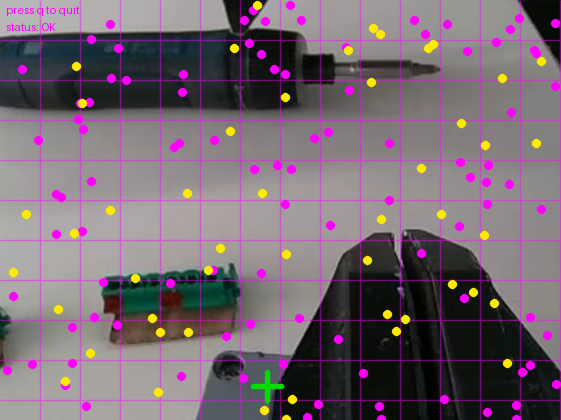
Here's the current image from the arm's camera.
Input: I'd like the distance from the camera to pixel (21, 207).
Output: approx. 11.4 inches
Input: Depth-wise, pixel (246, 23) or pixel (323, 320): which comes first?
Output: pixel (323, 320)
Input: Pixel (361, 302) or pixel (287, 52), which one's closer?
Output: pixel (361, 302)
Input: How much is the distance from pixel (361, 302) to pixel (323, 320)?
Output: approx. 0.2 inches
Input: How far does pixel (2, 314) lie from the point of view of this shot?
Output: approx. 9.4 inches
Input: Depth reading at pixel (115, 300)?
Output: approx. 9.1 inches
